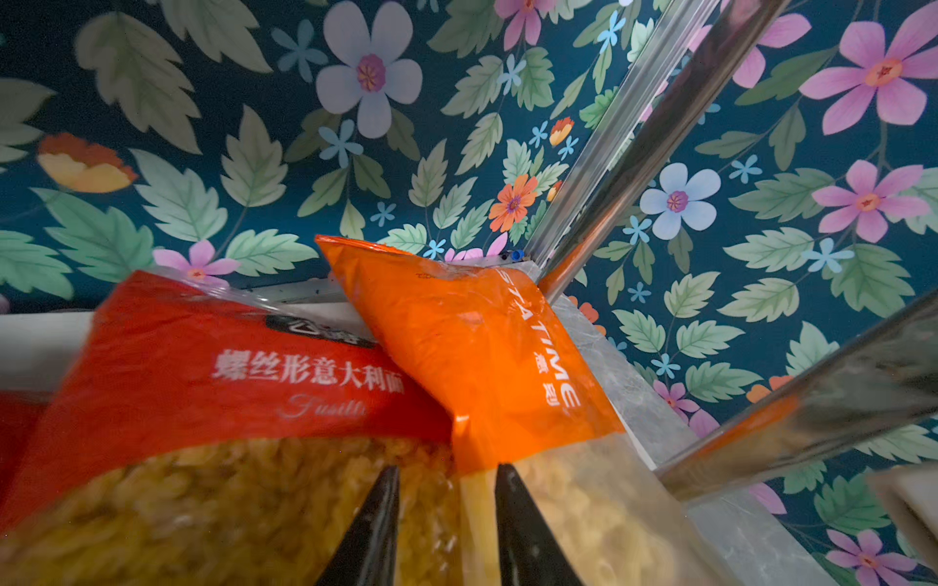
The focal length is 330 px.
The distance from the fingertips to the orange bag at (x=467, y=326) is 8 cm.
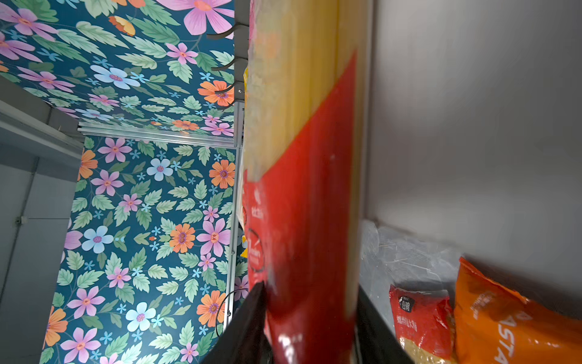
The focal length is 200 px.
The distance from the fingertips to the orange bag at (x=540, y=330) is 31 cm.
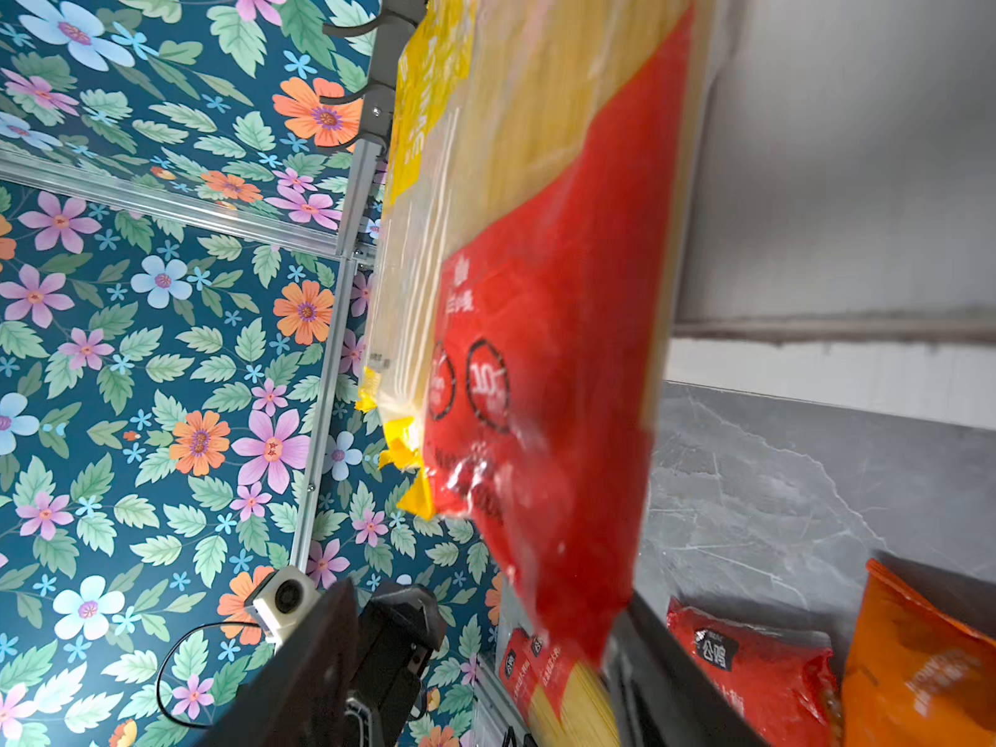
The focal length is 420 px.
The distance from the fingertips to the orange bag at (x=935, y=686) is 33 cm.
